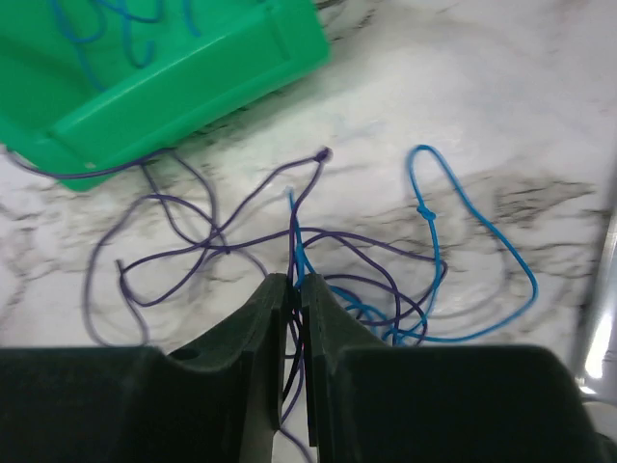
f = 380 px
* **farther object (pixel (335, 112) | pixel (34, 277)):** pixel (34, 277)
* **farther from viewpoint pixel (107, 210) vs pixel (173, 137):** pixel (107, 210)
* **pixel (225, 46) distance to camera:** 131 mm
* **pixel (273, 197) camera range:** 176 mm
* **depth at pixel (388, 260):** 171 mm
* **distance from pixel (273, 197) to pixel (34, 277):** 135 mm
